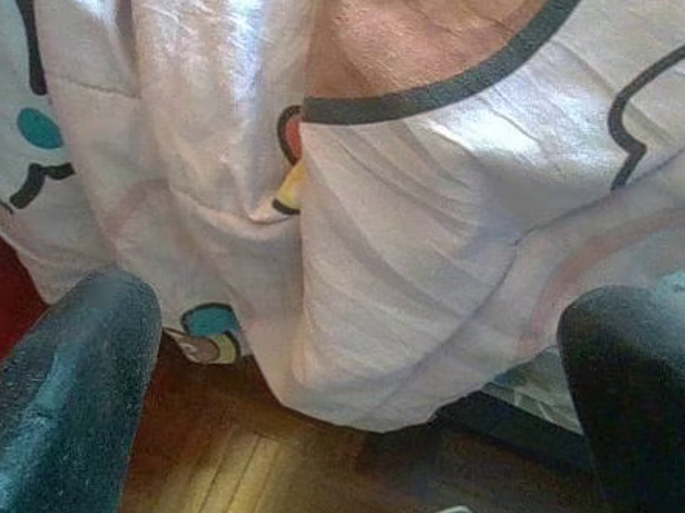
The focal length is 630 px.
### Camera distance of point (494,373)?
32.7 cm

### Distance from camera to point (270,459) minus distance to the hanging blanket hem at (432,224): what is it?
38.4 cm

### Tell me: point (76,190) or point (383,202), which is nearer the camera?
Point (383,202)

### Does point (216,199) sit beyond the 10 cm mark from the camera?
Yes

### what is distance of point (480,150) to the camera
22.7 cm

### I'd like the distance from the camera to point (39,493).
5.8 cm

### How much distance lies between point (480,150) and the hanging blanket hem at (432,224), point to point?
3.7 cm

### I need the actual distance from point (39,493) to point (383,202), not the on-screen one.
20.4 cm

